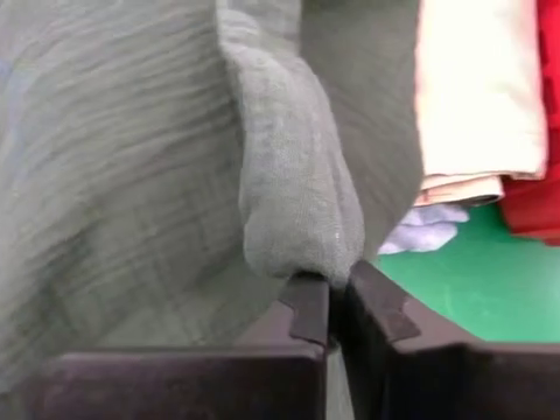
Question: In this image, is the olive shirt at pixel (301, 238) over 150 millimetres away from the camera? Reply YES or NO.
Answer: NO

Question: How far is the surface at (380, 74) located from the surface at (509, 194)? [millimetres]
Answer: Close to 147 millimetres.

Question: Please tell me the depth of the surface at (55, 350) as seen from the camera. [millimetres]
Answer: Somewhere near 156 millimetres.

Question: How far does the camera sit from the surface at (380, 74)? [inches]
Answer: 7.4 inches or so.

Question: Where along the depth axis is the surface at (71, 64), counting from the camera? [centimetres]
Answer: It's about 16.4 centimetres away.

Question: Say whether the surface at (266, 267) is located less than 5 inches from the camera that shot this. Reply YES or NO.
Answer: YES

